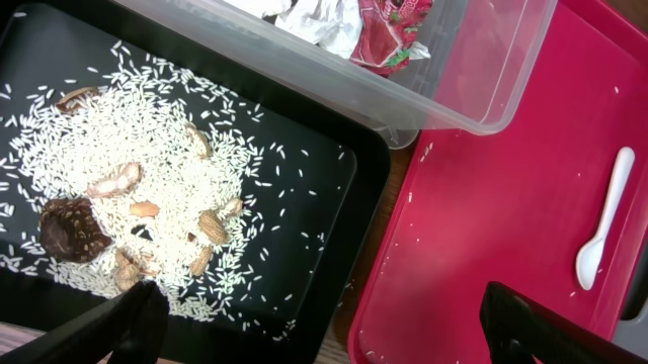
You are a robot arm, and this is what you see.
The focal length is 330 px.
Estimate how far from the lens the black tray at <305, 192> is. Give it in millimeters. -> 258 mm
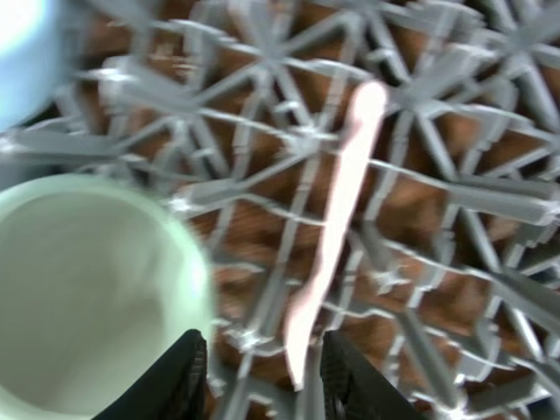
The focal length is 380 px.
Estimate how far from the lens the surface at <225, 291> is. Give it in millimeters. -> 225 mm
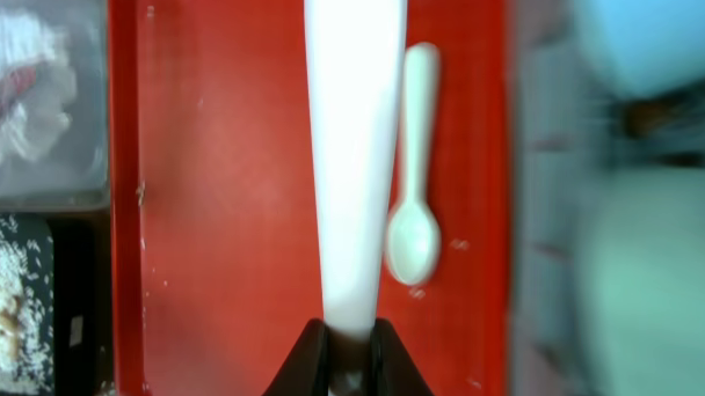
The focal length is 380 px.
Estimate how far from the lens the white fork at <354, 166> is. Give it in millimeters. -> 76 mm
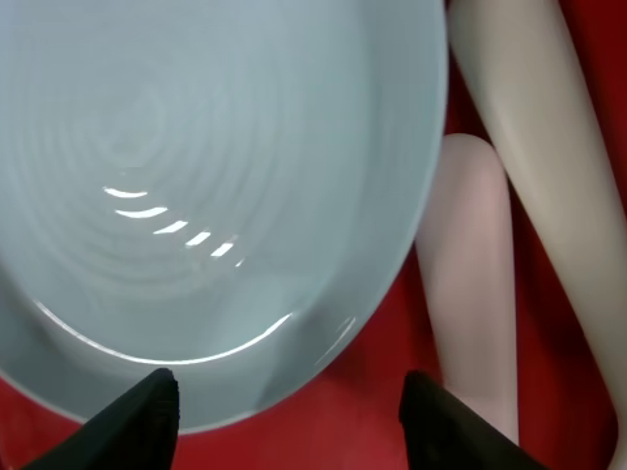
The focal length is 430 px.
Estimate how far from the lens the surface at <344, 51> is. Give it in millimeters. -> 107 mm
